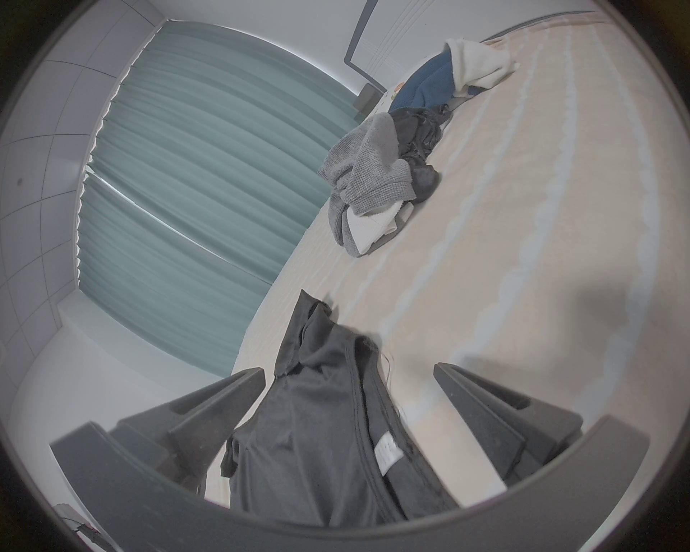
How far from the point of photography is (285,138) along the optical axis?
1.144 m

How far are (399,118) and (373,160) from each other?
15.8 cm

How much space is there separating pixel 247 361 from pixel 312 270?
0.524 meters

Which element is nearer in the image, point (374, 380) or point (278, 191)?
point (374, 380)

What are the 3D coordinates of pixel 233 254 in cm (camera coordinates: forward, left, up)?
(142.2, 93.7, 18.8)

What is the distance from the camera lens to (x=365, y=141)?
21.4cm

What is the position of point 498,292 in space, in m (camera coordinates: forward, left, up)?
(0.098, -0.099, -0.010)

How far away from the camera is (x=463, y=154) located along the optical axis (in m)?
0.186

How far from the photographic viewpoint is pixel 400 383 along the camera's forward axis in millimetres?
127

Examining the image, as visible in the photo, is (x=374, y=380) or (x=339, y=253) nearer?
(x=374, y=380)

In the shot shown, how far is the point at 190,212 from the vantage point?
1.192m

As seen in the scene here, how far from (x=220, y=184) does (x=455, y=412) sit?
167.4 centimetres

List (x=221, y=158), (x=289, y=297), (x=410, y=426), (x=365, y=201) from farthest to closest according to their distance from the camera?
(x=221, y=158) > (x=289, y=297) > (x=365, y=201) > (x=410, y=426)

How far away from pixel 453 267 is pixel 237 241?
1602 millimetres

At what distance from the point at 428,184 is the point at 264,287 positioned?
5.360 feet

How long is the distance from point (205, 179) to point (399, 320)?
166.8 centimetres

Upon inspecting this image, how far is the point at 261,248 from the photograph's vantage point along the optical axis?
1.455 meters

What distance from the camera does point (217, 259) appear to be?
1402mm

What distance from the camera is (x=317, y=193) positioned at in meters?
1.364

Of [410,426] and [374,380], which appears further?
[374,380]

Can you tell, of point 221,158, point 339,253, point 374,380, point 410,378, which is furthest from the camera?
point 221,158

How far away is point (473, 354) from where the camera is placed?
9.5 cm

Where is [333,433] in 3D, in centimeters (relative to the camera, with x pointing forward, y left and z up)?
(14.6, 1.0, -15.1)
